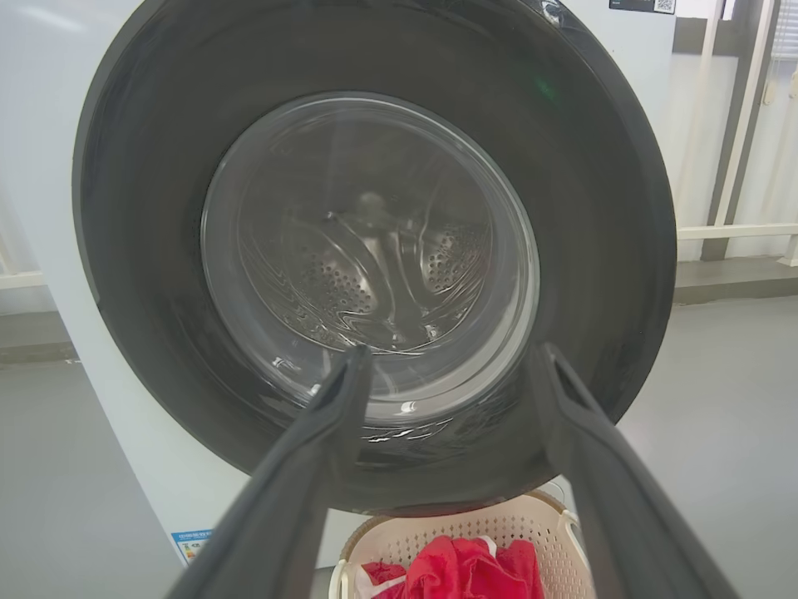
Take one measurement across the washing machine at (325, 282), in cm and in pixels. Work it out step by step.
Physical span ≈ 52.5 cm
Edges: (47, 282), (672, 282)
Apparent span = 672 − 47 = 625 px
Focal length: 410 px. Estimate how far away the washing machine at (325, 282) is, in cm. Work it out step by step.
Distance from the camera = focal length × physical span ÷ apparent span = 410 × 52.5 ÷ 625 = 34.4 cm
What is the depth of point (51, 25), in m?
0.28
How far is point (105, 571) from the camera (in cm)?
55.4
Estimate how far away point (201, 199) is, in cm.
33.7
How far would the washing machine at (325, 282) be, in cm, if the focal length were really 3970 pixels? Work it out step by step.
Distance from the camera = focal length × physical span ÷ apparent span = 3970 × 52.5 ÷ 625 = 333.5 cm
